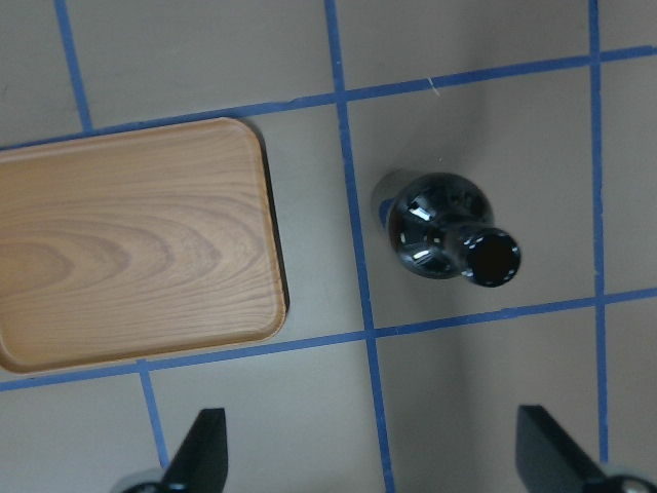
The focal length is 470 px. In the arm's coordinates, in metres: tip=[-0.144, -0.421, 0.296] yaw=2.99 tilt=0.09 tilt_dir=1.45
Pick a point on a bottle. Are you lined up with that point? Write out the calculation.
Bottle: pixel (436, 221)
Going straight down, the gripper lands at: (343, 248)
Offset right in the image: about 0.057 m
Offset up in the image: about 0.044 m
Image right, in the arm's axes = (cos(yaw), sin(yaw)) = (cos(2.99), sin(2.99)) = (-0.989, 0.151)
Image up, in the arm's axes = (-sin(yaw), cos(yaw)) = (-0.151, -0.989)
Move = offset right * image right + offset up * image up = 0.057 * (-0.989, 0.151) + 0.044 * (-0.151, -0.989) = (-0.063, -0.035) m
Target = tip + move = (-0.144, -0.421) + (-0.063, -0.035) = (-0.207, -0.456) m
Length of the move = sqrt((-0.063)^2 + (-0.035)^2) = 0.072 m
Lined up (within 0.02 m)? 0.072 >= 0.02, so no
